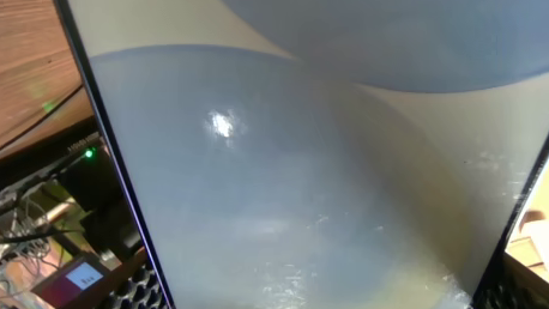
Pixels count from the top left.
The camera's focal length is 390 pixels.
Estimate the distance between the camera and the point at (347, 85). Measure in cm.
The camera sees the point at (347, 85) at a depth of 6.2 cm.
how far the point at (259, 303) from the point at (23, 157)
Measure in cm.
The point at (259, 303) and the point at (23, 157) are 42.0 cm apart.
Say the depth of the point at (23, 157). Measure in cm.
The depth of the point at (23, 157) is 42.9 cm.
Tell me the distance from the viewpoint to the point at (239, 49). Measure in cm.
In this image, the depth of the point at (239, 49) is roughly 6.1 cm.
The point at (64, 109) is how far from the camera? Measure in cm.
In camera coordinates, the point at (64, 109) has a depth of 39.4 cm.
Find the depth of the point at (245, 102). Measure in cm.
The distance between the camera and the point at (245, 102) comes out to 6.7 cm.
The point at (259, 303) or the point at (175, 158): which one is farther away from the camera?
Comparing how far the point at (259, 303) and the point at (175, 158) are from the camera, the farther is the point at (259, 303).
